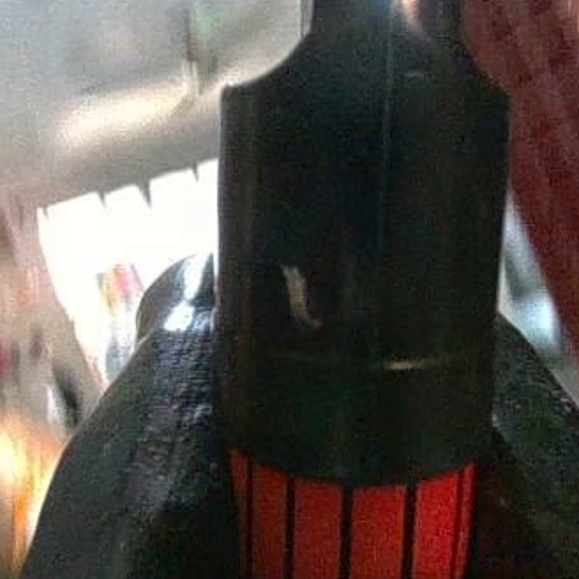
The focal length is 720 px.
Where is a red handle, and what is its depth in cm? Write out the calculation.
Location: (350, 567)
Opposite edges: (242, 566), (460, 577)
Apparent size = √((460 - 242)² + (577 - 566)²) = 218 px
True size ≈ 1.9 cm
Depth = focal length × true size / apparent size = 720 × 1.9 / 218 = 6.3 cm
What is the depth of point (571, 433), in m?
0.063
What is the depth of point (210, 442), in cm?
6.3
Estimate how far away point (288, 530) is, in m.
0.060
